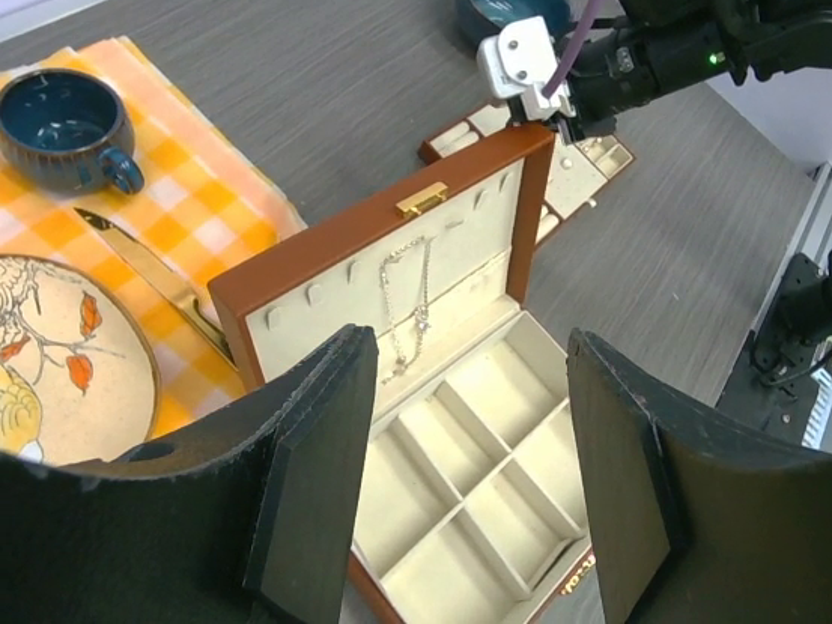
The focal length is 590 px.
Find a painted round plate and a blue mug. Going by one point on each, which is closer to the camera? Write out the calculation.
Painted round plate: pixel (78, 367), depth ≈ 40.4 cm
Blue mug: pixel (65, 124), depth ≈ 46.9 cm
Depths: 40.4 < 46.9
Closer to the camera: painted round plate
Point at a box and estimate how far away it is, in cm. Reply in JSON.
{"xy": [473, 525], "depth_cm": 45.5}
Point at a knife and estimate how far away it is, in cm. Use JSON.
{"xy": [142, 259], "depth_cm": 45.4}
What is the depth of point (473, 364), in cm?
52.1
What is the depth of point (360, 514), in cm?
43.7
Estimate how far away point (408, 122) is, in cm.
61.5
